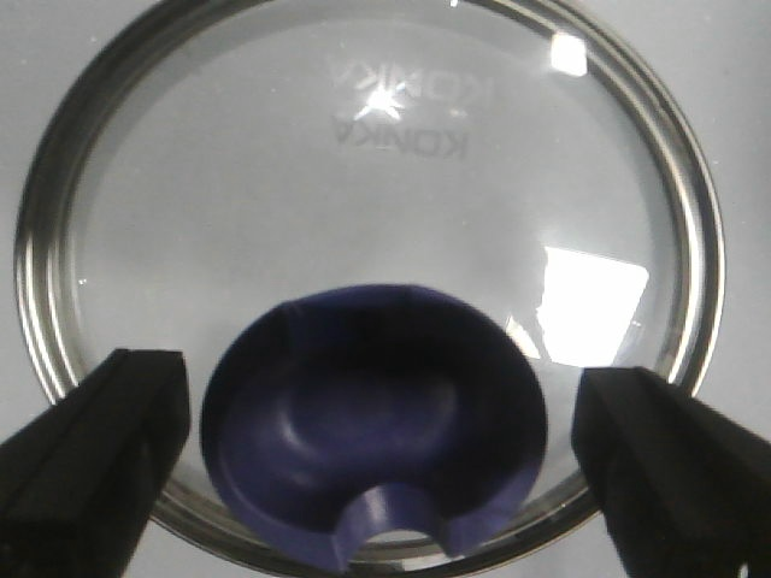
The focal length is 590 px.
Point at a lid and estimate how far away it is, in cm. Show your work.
Position in the image: (249, 157)
Endpoints: (18, 287), (721, 287)
Size in the image = 721 - 18 = 703 px
Actual size ≈ 17.7 cm
Distance = focal length × actual size / size in the image = 590 × 17.7 / 703 = 14.9 cm
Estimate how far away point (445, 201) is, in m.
0.148
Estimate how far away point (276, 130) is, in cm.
14.2
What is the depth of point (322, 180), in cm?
14.6
